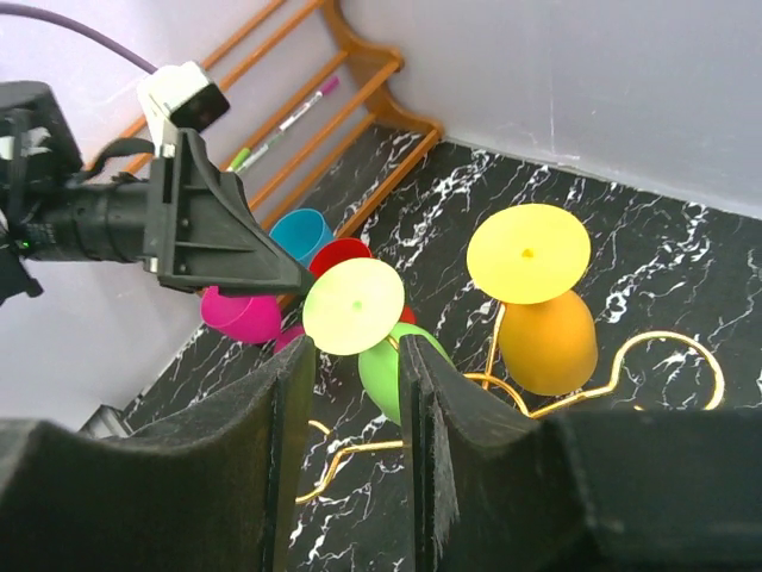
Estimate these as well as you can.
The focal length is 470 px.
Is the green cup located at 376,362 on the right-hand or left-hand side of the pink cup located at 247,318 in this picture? right
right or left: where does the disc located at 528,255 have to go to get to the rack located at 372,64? left
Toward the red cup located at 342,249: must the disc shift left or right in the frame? left
